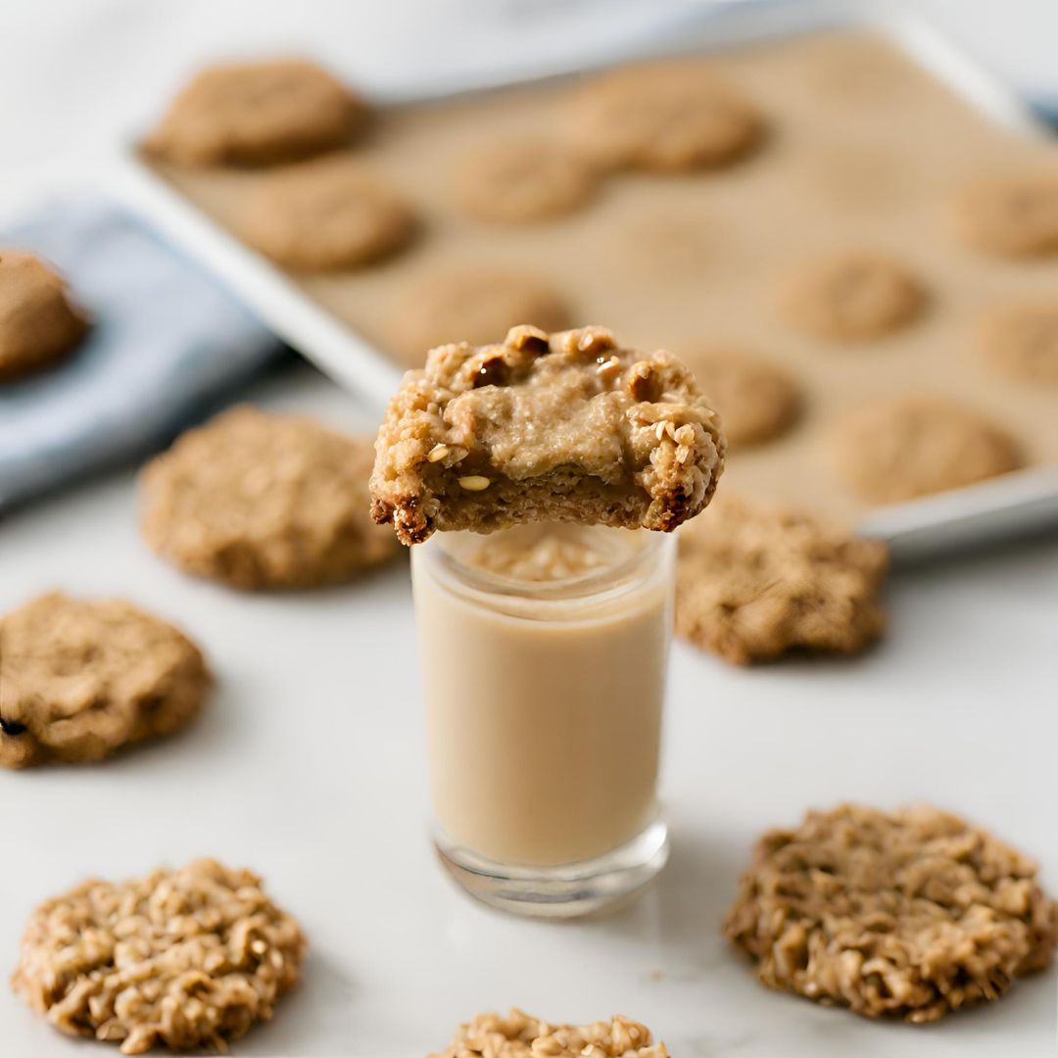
camera proximity the blurred background cookie at 259,116 vs the bitten oatmeal cookie at 546,438	The bitten oatmeal cookie
the bitten oatmeal cookie at 546,438 distance from the blurred background cookie at 259,116	33 centimetres
distance camera to point 32,151	86 centimetres
point 542,744/point 822,333 closer to camera	Point 542,744
est. distance point 542,744 to point 822,333	22 centimetres
point 32,151 → point 647,680 length	39 centimetres
